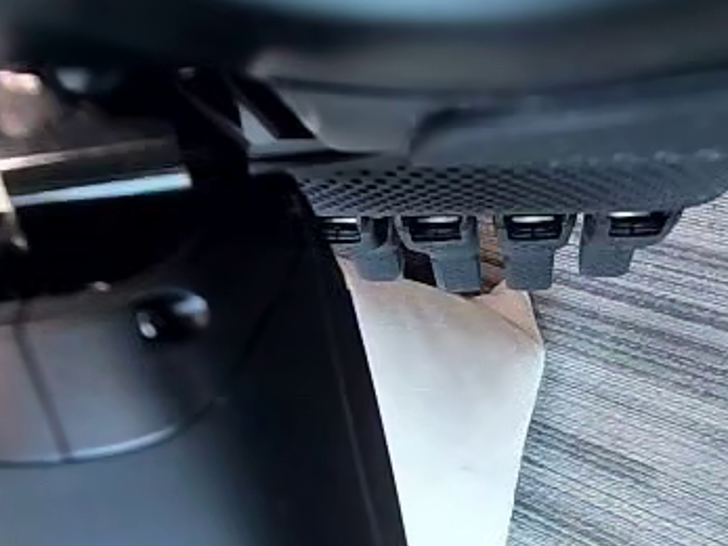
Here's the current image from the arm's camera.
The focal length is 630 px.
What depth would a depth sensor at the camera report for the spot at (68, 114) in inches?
2.2
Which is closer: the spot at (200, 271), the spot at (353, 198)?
spot at (200, 271)
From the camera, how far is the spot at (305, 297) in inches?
2.5
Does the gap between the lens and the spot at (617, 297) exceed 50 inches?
No.
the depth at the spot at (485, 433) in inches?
24.1
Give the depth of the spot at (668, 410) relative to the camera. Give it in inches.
21.2
